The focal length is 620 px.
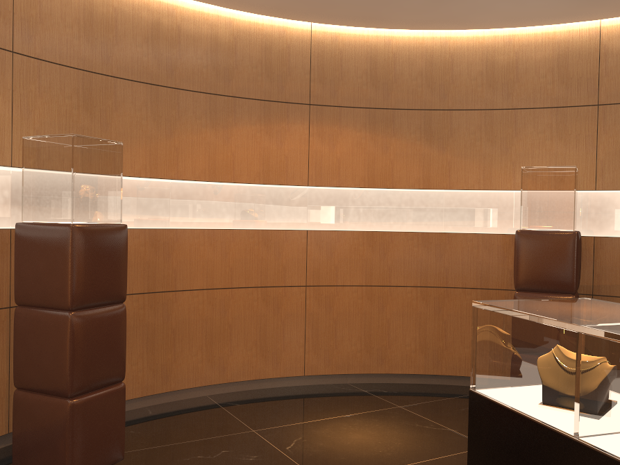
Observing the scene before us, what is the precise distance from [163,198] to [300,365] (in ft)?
6.48

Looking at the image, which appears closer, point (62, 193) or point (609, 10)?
point (62, 193)

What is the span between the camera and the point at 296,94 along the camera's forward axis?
558 centimetres

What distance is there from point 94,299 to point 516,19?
4.16 m

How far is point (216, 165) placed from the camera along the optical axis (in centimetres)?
527

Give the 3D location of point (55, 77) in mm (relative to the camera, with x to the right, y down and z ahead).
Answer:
(-1771, -1079, 4269)

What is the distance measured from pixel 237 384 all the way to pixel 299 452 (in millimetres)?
1523

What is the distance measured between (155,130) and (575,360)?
3.79 m

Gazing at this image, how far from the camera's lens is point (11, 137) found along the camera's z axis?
3994 mm

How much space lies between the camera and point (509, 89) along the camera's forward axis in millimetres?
5656

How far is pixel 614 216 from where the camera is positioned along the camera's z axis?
533 cm

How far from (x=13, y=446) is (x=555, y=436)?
3019 mm

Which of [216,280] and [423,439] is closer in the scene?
[423,439]

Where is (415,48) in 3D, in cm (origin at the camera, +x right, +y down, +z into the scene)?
(99, -172, 576)

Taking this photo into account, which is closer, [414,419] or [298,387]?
[414,419]

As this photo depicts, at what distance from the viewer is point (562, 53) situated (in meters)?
5.51

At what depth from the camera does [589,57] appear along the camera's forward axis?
541cm

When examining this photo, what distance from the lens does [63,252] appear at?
340 cm

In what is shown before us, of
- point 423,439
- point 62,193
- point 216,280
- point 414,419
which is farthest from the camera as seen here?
point 216,280

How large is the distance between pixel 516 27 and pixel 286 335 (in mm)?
3472

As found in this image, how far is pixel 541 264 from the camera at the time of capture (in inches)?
189

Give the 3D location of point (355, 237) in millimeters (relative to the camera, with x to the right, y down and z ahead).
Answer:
(428, 49, 5761)

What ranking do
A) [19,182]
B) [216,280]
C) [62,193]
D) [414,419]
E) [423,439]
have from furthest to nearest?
[216,280]
[414,419]
[423,439]
[19,182]
[62,193]
